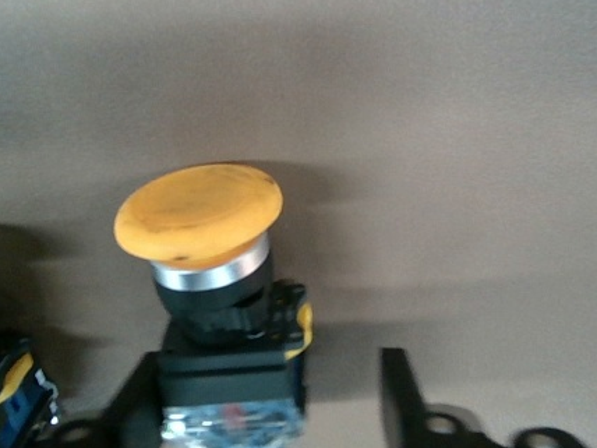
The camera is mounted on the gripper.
<question>If an object sitting exactly at the photo's centre swapped places with the yellow-capped button at (193, 219), which way would the yellow-capped button at (193, 219) move, left or right?</question>
<answer>right</answer>
<question>The yellow-capped button at (193, 219) should sit in the middle of the final image. Trimming is not allowed, only adding canvas: which side, right or left?</question>
<answer>left</answer>
